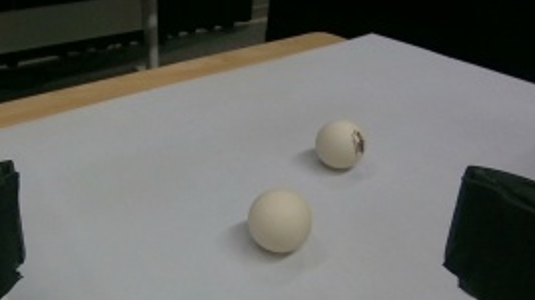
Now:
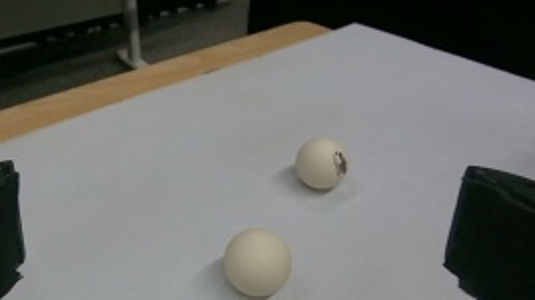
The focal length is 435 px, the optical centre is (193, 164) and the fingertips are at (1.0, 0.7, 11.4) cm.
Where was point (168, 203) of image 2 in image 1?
[193, 173]
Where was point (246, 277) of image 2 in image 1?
[269, 231]
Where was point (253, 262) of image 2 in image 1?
[276, 217]
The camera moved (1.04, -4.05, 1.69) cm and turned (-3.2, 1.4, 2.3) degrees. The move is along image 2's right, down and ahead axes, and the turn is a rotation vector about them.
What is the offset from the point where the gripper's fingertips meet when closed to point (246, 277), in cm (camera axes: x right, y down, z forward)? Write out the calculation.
In image 1: (269, 231)
Lens distortion: small
With the camera's turn undone = (269, 231) rotated by (3.2, -1.4, -2.3) degrees = (260, 203)
Shift in y = 203 - 277 = -74 px
Pixels from centre = 203 - 164 = 39 px
Depth = (focal length * move down - pixels from centre * move ahead) / shift = (435 * (-4.05) - 39 * 1.69) / (-74) = (-1761.75 - 65.91) / (-74) = -1827.66 / (-74) = 24.7 cm
Right of the camera = (x - centre x) * depth / focal length = (246 - 193) * 24.7 / 435 = 3.0 cm
Down from the camera = (y - centre y) * depth / focal length = (277 - 164) * 24.7 / 435 = 6.4 cm
From the fingertips = (right, down, depth) - fingertips = (3.0, 6.4, 24.7) - (1.0, 0.7, 11.4) = (2.0, 5.7, 13.3) cm
Between the fingers? no
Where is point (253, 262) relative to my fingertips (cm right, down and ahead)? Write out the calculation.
In image 1: (276, 217)
Lens distortion: small
With the camera's turn undone = (276, 217) rotated by (3.2, -1.4, -2.3) degrees = (266, 189)
Shift in y = 189 - 262 = -73 px
Pixels from centre = 189 - 164 = 25 px
Depth = (focal length * move down - pixels from centre * move ahead) / shift = (435 * (-4.05) - 25 * 1.69) / (-73) = (-1761.75 - 42.25) / (-73) = -1804 / (-73) = 24.7 cm
Right of the camera = (x - centre x) * depth / focal length = (253 - 193) * 24.7 / 435 = 3.4 cm
Down from the camera = (y - centre y) * depth / focal length = (262 - 164) * 24.7 / 435 = 5.6 cm
From the fingertips = (right, down, depth) - fingertips = (3.4, 5.6, 24.7) - (1.0, 0.7, 11.4) = (2.4, 4.9, 13.3) cm
Between the fingers? no
